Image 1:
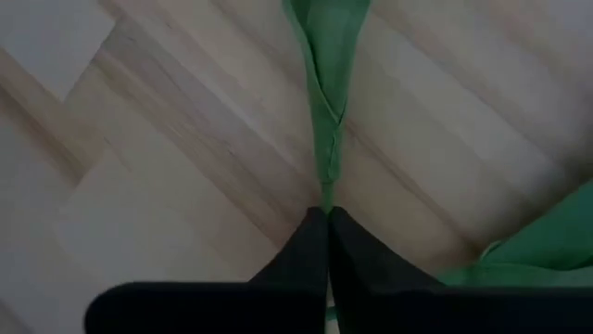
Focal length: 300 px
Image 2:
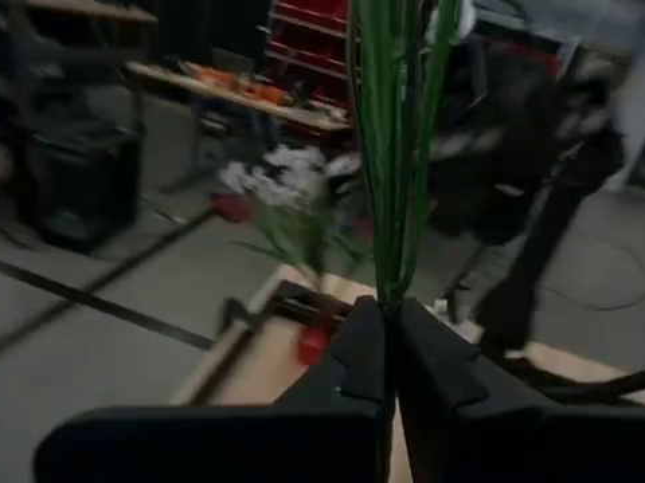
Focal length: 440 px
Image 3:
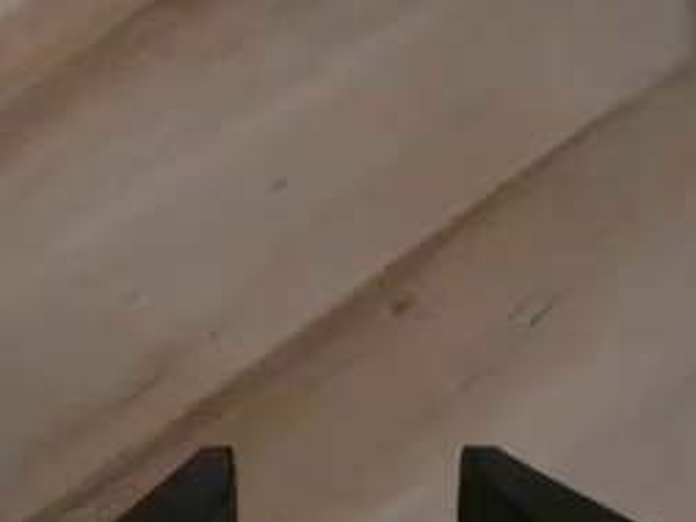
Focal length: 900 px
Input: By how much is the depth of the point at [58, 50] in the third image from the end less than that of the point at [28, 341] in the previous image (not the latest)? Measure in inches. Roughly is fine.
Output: 64in
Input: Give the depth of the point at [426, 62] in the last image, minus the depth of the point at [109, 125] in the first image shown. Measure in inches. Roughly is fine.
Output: 4in
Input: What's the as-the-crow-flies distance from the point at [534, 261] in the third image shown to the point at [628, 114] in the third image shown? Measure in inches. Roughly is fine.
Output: ~2in
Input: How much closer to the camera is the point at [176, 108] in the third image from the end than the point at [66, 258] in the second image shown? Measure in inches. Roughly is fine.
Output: 85in
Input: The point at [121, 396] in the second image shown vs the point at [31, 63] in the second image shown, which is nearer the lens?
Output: the point at [121, 396] in the second image shown
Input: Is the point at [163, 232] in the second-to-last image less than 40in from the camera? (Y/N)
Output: N
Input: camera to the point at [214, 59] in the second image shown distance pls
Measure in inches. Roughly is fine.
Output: ~131in
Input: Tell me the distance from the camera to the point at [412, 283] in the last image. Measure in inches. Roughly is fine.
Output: ~8in
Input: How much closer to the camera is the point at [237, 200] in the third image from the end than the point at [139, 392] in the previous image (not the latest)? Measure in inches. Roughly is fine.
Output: 60in
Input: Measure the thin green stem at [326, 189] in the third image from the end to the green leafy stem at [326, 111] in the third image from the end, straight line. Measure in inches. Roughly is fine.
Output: ~1in
